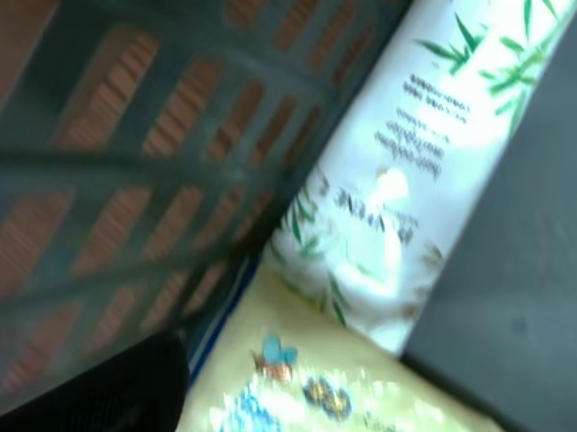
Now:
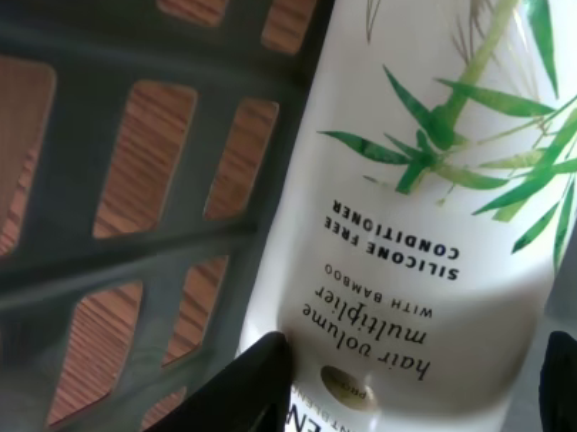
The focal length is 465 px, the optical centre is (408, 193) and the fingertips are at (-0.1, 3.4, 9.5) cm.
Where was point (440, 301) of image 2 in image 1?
[455, 134]
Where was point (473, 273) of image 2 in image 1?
[474, 121]
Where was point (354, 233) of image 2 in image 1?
[420, 92]
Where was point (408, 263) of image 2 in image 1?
[445, 110]
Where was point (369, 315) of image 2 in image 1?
[417, 137]
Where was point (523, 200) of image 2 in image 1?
[503, 89]
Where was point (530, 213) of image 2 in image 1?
[505, 97]
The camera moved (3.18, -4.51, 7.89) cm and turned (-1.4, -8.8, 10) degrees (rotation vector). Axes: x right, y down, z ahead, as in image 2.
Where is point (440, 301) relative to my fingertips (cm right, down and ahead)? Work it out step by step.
Match in image 1: (455, 134)
Lens distortion: small
Without the rotation = (455, 134) rotated by (1.4, 8.8, -10) degrees = (516, 107)
Parallax in y = 107 − 301 = -194 px
Pixels from centre = 107 − 193 = -86 px
Depth = (focal length × move down − pixels from centre × move ahead) ÷ parallax = (465 × (-4.51) − (-86) × 7.89) ÷ (-194) = (-2097.15 − (-678.54)) ÷ (-194) = -1418.61 ÷ (-194) = 7.3 cm
Right of the camera = (x − centre x) × depth ÷ focal length = (440 − 408) × 7.3 ÷ 465 = 0.5 cm
Down from the camera = (y − centre y) × depth ÷ focal length = (301 − 193) × 7.3 ÷ 465 = 1.7 cm
From the fingertips = (right, down, depth) − fingertips = (0.5, 1.7, 7.3) − (-0.1, 3.4, 9.5) = (0.6, -1.7, -2.2) cm
Between the fingers? no
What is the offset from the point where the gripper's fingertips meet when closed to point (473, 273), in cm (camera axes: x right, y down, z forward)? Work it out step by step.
Match in image 1: (474, 121)
Lens distortion: small
Without the rotation = (474, 121) rotated by (1.4, 8.8, -10) degrees = (534, 90)
Parallax in y = 90 − 273 = -183 px
Pixels from centre = 90 − 193 = -103 px
Depth = (focal length × move down − pixels from centre × move ahead) ÷ parallax = (465 × (-4.51) − (-103) × 7.89) ÷ (-183) = (-2097.15 − (-812.67)) ÷ (-183) = -1284.48 ÷ (-183) = 7.0 cm
Right of the camera = (x − centre x) × depth ÷ focal length = (473 − 408) × 7.0 ÷ 465 = 1.0 cm
Down from the camera = (y − centre y) × depth ÷ focal length = (273 − 193) × 7.0 ÷ 465 = 1.2 cm
From the fingertips = (right, down, depth) − fingertips = (1.0, 1.2, 7.0) − (-0.1, 3.4, 9.5) = (1.1, -2.2, -2.5) cm
Between the fingers? no
